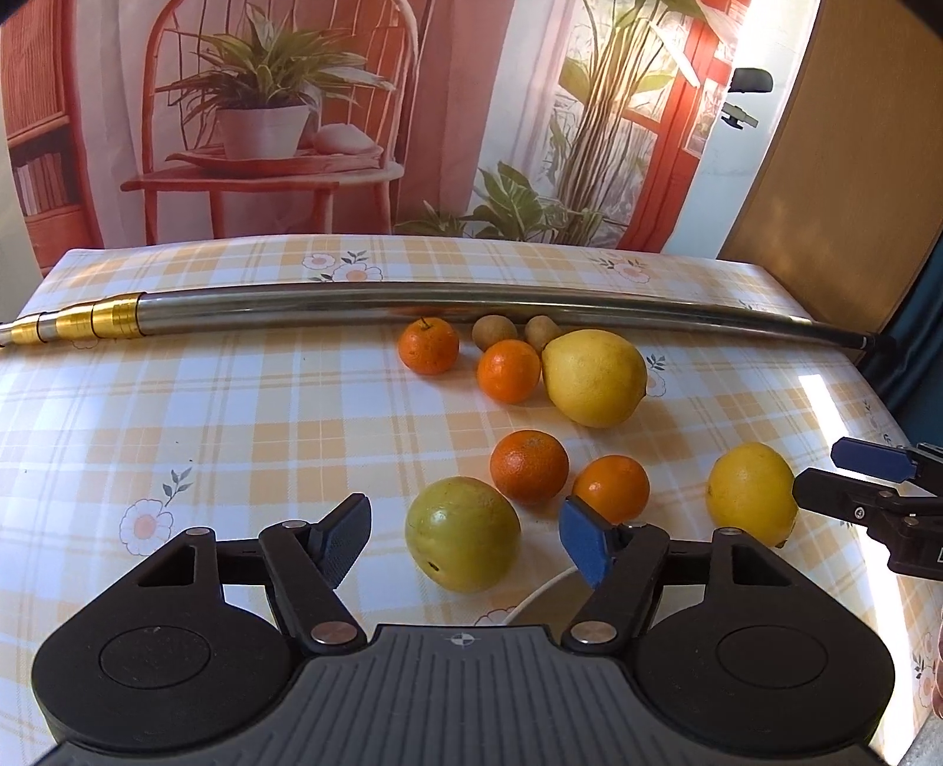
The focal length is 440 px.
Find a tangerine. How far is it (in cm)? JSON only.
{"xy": [508, 368], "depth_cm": 23.6}
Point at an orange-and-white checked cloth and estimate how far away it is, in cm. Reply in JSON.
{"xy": [129, 442], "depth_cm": 18.9}
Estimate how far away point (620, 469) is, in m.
0.198
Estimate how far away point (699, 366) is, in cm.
31.8
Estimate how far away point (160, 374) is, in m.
0.223
